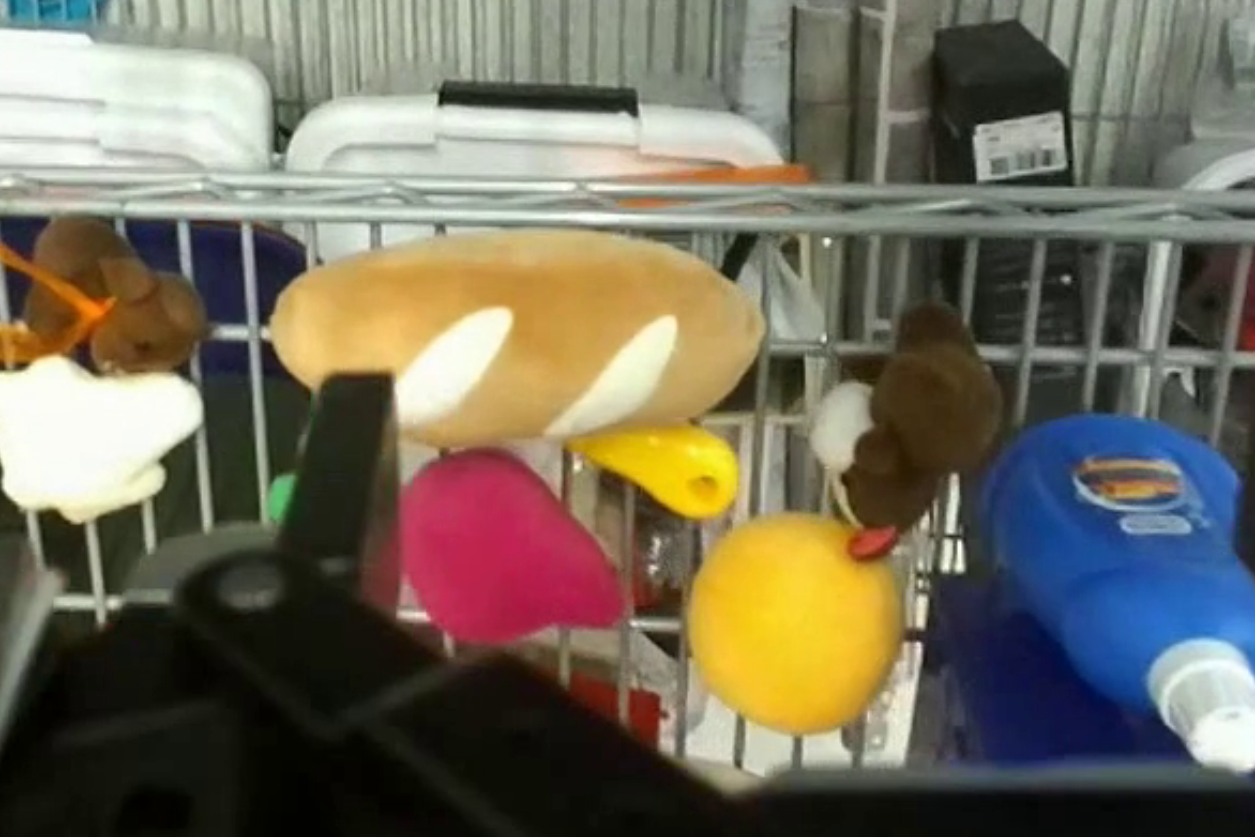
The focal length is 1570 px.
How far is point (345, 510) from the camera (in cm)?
12.7
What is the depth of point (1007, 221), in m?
0.464
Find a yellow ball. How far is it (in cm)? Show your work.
Position in the image: (793, 609)
Edge pixels: (747, 715), (842, 525)
Apparent size = √((842 - 747)² + (715 - 525)²) = 212 px
Physical size ≈ 6.4 cm
Distance from the camera = focal length × physical size / apparent size = 1570 × 6.4 / 212 = 47.4 cm
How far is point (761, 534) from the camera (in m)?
0.480
